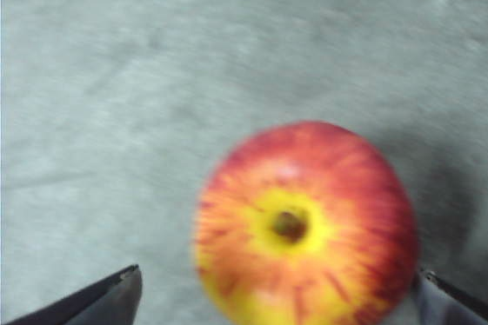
The gripper should point straight at the apple. How far must it move in each in-plane direction?
[A] right 1 cm and up 3 cm
[B] right 1 cm and down 3 cm
A
